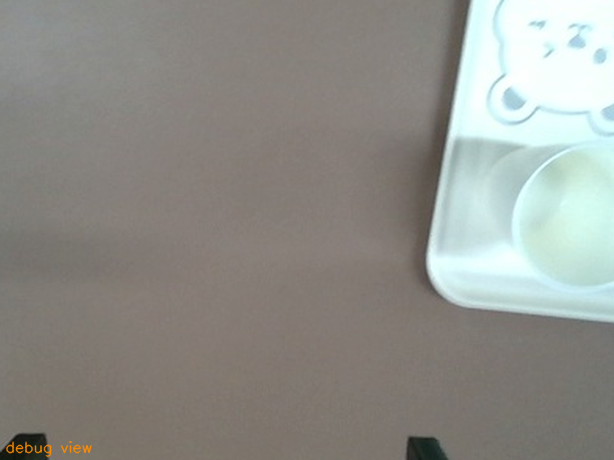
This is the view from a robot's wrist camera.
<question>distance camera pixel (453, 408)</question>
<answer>42.6 centimetres.</answer>
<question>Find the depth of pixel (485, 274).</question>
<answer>39.6 centimetres.</answer>
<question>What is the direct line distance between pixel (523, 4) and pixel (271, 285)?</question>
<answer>22.9 centimetres.</answer>
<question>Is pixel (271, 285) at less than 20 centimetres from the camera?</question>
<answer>Nope.</answer>
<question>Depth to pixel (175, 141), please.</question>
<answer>37.9 centimetres.</answer>
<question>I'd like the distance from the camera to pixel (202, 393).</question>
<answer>41.8 centimetres.</answer>
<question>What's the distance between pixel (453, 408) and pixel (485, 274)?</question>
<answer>10.1 centimetres.</answer>
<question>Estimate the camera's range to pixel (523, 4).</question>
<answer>36.4 centimetres.</answer>
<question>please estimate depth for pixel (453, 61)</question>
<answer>37.4 centimetres.</answer>
